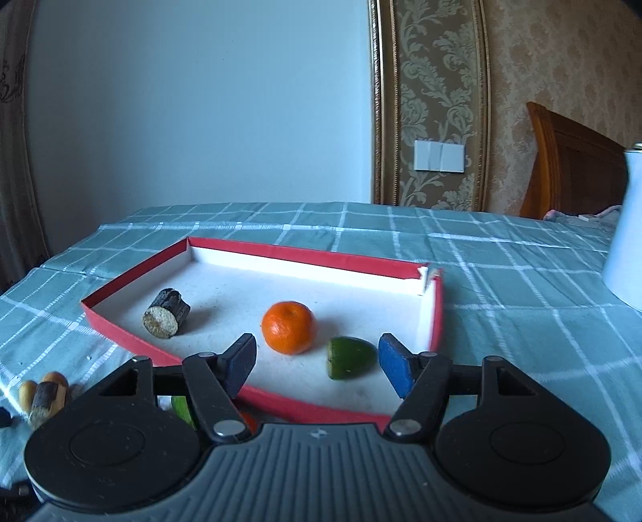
Q1. How far does the camera sit from pixel (187, 243)? Use inches. Tell me briefly.
A1. 15.4 inches from the camera.

Q2. Can you tell how far pixel (374, 223) is from the camera? Use inches. Tell me briefly.
A2. 21.0 inches or so.

Q3. So how far away from us is pixel (200, 338) in this picture? Use inches. Tell me briefly.
A3. Roughly 9.9 inches.

Q4. camera to pixel (166, 245) distance pls
Use inches. Tell me briefly.
A4. 18.3 inches.

Q5. What distance is pixel (272, 367) from the camera at? Use inches. Tell me briefly.
A5. It's 8.8 inches away.

Q6. I'm trying to tell which is farther from the camera, pixel (115, 400) or pixel (82, 264). Tell me briefly.
A6. Pixel (82, 264) is farther.

Q7. Estimate, in the real 3D scene, the distance from pixel (82, 264) to pixel (166, 245). Use inches. Tell me briefly.
A7. roughly 6.5 inches

